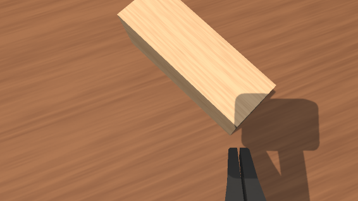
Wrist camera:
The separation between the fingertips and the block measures 7 cm.
